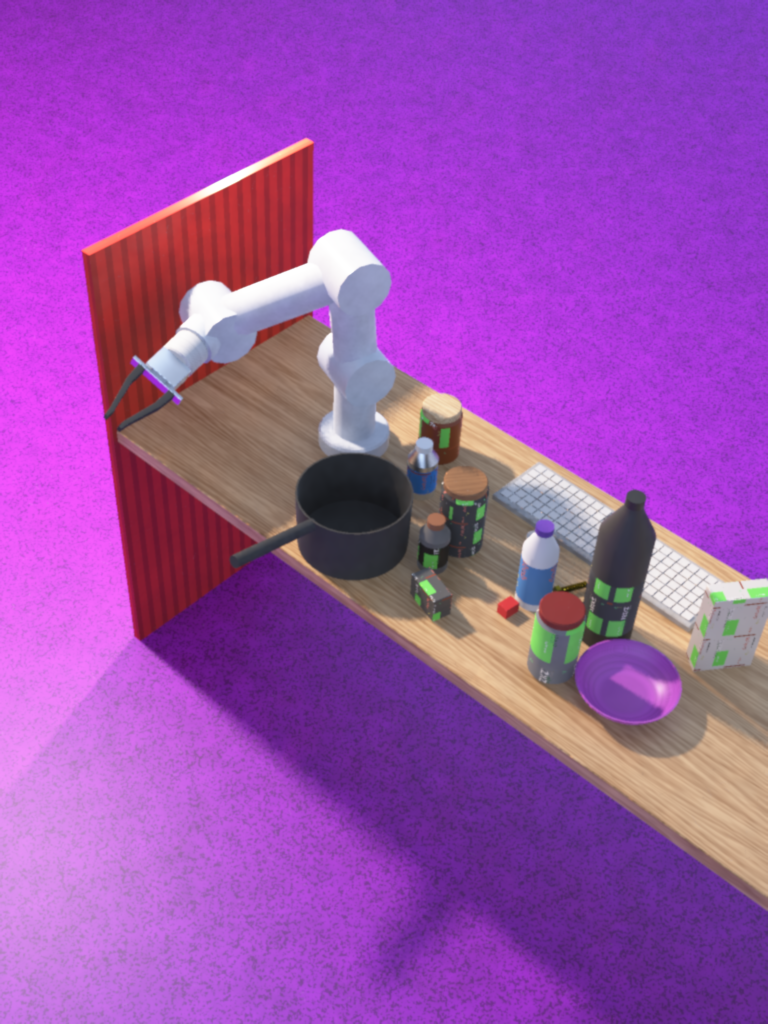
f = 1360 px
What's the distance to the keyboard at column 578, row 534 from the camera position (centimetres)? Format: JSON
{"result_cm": 238}
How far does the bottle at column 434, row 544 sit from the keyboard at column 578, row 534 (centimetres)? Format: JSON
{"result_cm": 28}
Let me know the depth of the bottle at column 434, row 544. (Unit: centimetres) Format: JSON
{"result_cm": 227}
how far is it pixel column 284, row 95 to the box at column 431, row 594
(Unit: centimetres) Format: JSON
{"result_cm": 301}
